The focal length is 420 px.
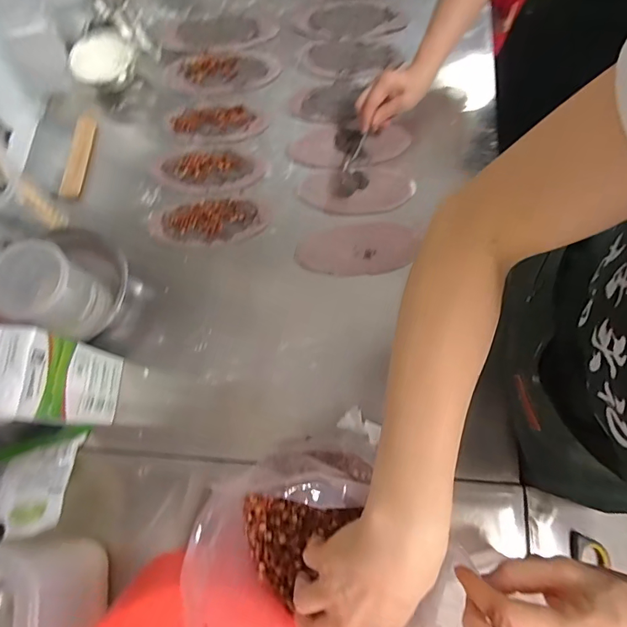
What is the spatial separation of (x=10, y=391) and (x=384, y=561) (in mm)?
383

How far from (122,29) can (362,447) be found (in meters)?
0.852

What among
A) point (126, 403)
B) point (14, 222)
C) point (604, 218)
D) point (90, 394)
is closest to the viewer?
point (604, 218)

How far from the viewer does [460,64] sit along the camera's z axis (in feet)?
3.184

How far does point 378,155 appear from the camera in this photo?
69.5cm

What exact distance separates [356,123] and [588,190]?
1.807 ft

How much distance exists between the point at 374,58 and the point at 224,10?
12.74 inches

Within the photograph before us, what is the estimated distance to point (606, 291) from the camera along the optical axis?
318mm

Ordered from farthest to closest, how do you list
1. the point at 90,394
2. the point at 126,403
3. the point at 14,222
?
the point at 126,403 → the point at 14,222 → the point at 90,394

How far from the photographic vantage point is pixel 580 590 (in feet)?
0.858

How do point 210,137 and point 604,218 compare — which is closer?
point 604,218

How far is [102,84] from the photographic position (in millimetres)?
726

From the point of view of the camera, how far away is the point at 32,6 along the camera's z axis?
0.628 meters

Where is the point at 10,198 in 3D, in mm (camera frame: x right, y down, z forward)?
(-416, -158, 573)

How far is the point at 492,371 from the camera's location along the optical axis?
57.1cm

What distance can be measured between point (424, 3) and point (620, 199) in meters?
0.810

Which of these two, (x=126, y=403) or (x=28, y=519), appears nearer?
(x=28, y=519)

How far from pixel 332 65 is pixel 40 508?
79.8cm

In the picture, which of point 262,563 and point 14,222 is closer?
point 262,563

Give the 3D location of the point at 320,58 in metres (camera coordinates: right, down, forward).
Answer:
(0.012, -0.460, 0.754)

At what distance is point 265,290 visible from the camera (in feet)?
2.129

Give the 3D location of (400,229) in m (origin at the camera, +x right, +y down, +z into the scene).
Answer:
(0.135, -0.130, 0.651)

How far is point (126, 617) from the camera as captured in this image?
1.216 ft
